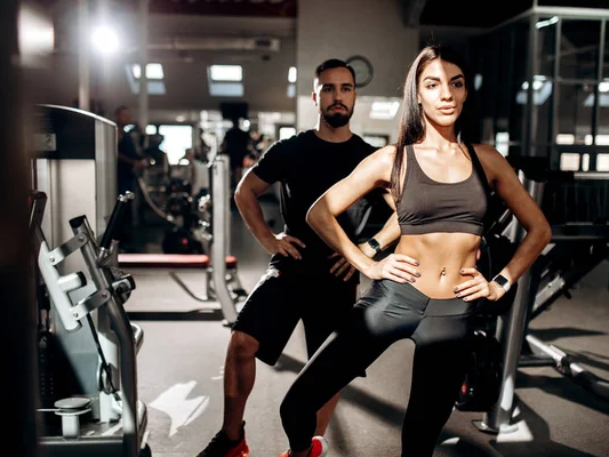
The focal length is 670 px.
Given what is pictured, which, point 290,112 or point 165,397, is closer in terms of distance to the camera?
point 165,397

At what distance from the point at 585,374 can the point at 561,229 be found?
3.01ft

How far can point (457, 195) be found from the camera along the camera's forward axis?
5.93 ft

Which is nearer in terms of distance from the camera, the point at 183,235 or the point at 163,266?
the point at 163,266

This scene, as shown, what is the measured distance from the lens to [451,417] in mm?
3118

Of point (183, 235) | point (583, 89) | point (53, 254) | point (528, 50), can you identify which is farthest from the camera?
point (583, 89)

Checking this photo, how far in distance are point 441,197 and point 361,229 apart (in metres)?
0.67

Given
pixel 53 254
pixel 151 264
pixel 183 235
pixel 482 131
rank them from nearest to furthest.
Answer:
pixel 53 254, pixel 151 264, pixel 183 235, pixel 482 131

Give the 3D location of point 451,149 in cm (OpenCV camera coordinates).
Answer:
(42, -23, 190)

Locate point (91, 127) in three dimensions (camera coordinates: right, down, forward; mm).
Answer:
(-836, -398, 2634)

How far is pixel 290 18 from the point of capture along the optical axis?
41.1 ft

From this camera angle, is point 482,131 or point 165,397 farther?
point 482,131

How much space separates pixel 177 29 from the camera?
13.4 metres

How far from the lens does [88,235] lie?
226cm

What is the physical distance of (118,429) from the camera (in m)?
2.57

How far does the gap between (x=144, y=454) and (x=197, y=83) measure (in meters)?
15.7

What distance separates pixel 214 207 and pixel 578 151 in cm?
590

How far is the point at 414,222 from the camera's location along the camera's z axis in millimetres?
1828

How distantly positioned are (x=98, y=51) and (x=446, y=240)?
35.9ft

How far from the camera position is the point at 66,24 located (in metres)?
13.0

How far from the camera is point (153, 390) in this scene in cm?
343

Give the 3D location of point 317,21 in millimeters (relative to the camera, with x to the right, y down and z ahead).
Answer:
(216, -3562, 11467)

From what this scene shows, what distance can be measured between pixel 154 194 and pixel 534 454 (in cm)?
796
